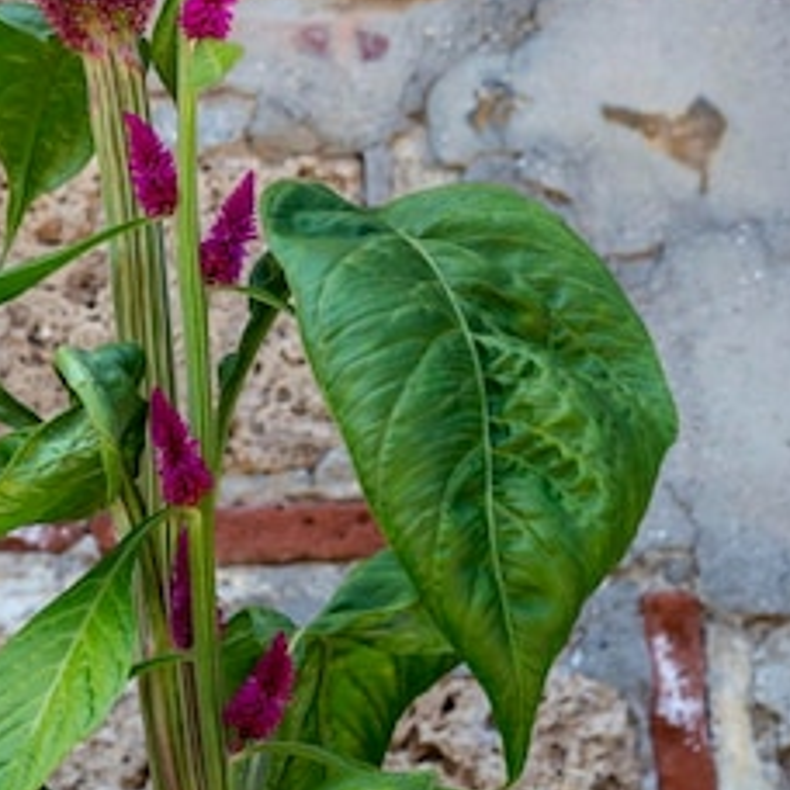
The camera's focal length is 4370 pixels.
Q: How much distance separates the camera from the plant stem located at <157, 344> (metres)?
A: 1.3 meters.
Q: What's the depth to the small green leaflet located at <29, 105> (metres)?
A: 1.3 meters.
